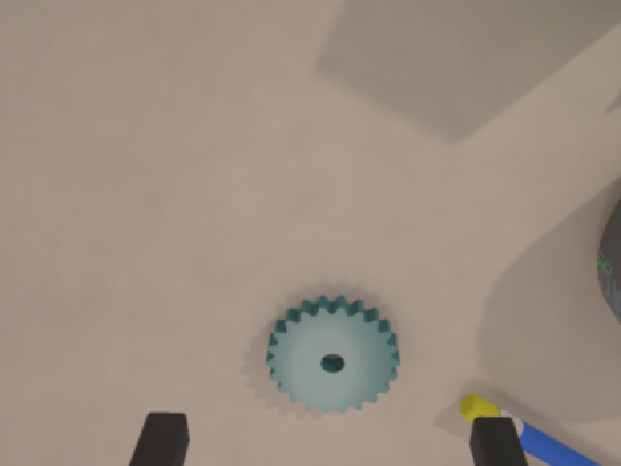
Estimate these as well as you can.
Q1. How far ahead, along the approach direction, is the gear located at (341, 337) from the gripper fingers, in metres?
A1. Roughly 0.089 metres.

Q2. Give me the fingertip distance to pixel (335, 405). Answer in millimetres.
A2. Roughly 117 millimetres.

